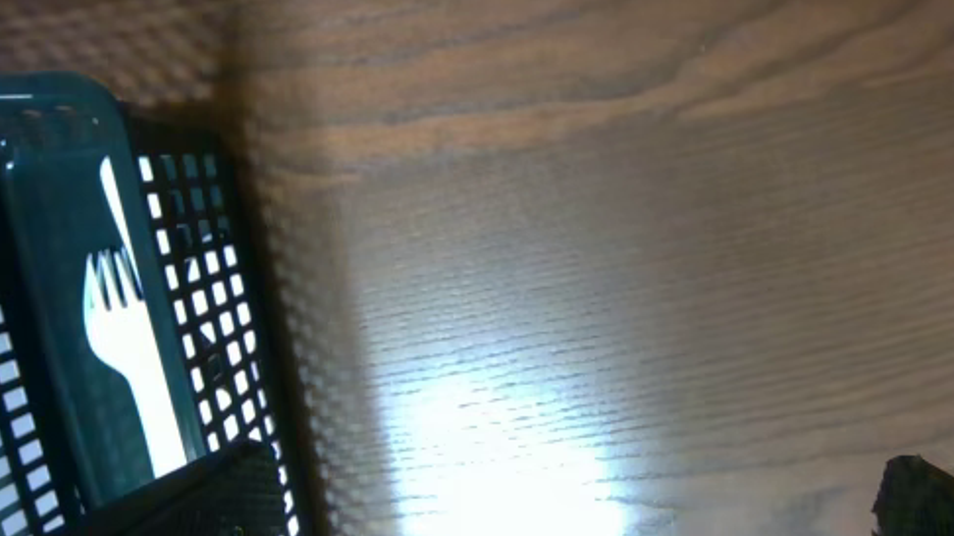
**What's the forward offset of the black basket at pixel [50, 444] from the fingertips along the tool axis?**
146 mm.

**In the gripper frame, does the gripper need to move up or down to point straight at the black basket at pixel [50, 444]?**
Down.

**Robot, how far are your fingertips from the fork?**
265 mm.

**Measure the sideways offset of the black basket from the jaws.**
232 mm left.

